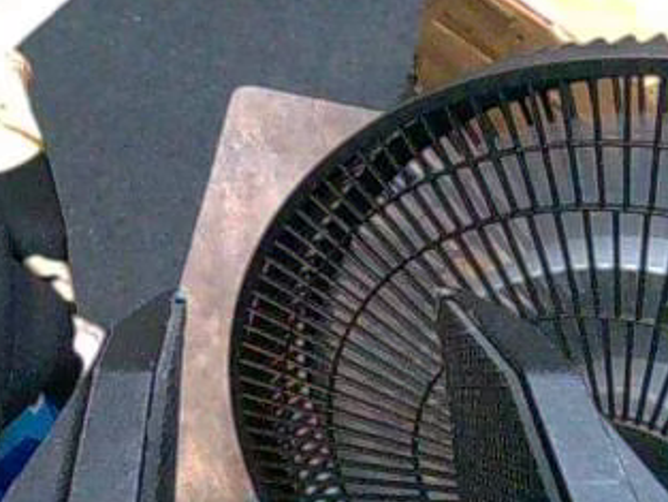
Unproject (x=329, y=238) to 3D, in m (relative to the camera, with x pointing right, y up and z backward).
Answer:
(-0.002, 0.005, -0.346)

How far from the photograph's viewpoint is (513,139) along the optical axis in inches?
11.56

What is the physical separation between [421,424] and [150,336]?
29.8 cm

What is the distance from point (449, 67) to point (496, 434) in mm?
974

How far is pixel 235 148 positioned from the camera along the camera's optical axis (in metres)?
0.998

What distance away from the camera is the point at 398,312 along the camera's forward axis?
35.7 cm

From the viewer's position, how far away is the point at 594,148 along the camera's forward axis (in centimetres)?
28.5

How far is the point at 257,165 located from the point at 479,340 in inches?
35.36

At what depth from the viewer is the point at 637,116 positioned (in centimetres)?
28.7

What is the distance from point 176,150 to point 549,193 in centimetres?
73.3

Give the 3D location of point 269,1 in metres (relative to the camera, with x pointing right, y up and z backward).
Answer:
(-0.087, 0.338, -1.154)

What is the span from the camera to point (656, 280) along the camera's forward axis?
0.303m

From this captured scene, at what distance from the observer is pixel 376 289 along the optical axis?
35.3 centimetres

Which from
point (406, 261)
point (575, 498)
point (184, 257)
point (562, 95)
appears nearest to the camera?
point (575, 498)

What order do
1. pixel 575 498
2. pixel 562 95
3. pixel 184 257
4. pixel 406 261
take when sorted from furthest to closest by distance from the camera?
1. pixel 184 257
2. pixel 406 261
3. pixel 562 95
4. pixel 575 498

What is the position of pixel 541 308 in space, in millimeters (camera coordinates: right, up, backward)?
(73, -20, -325)

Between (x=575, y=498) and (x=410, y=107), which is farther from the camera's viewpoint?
(x=410, y=107)

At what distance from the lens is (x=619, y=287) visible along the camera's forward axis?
30.8cm

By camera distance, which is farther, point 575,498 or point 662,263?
point 662,263

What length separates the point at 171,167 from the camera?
0.970m

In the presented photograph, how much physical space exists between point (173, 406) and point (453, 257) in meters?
0.247

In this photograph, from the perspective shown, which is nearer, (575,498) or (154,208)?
(575,498)

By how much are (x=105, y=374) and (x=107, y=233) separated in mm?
853
